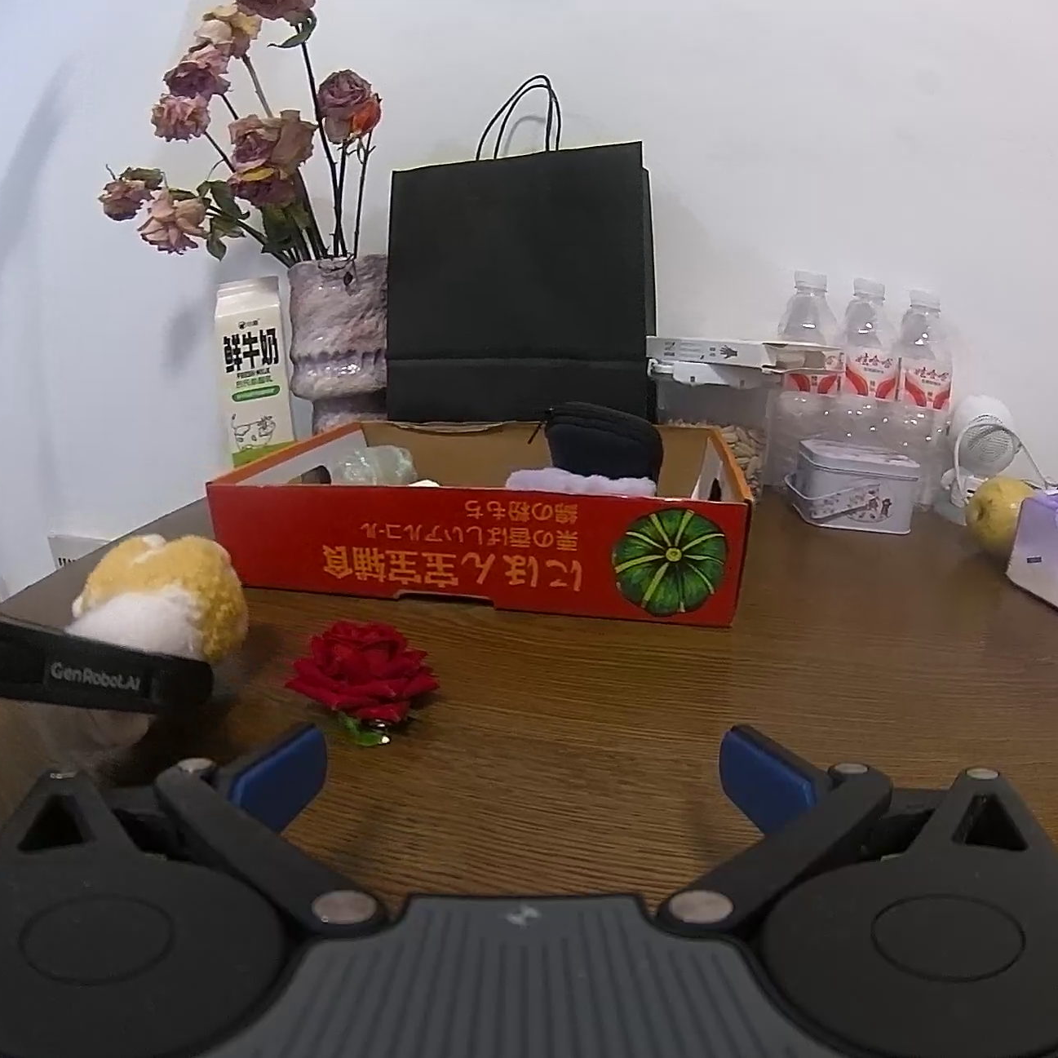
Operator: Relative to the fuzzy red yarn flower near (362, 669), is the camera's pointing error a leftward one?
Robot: no
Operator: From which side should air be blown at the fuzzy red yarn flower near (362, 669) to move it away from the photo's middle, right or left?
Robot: right
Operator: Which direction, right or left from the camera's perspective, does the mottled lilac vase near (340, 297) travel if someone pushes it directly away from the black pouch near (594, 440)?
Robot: left
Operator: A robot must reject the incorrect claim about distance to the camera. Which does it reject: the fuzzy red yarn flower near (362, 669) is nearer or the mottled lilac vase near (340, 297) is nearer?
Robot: the mottled lilac vase is nearer
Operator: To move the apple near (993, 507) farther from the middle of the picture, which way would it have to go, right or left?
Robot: right
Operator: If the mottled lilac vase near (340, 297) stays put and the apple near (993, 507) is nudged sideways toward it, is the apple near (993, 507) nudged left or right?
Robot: left
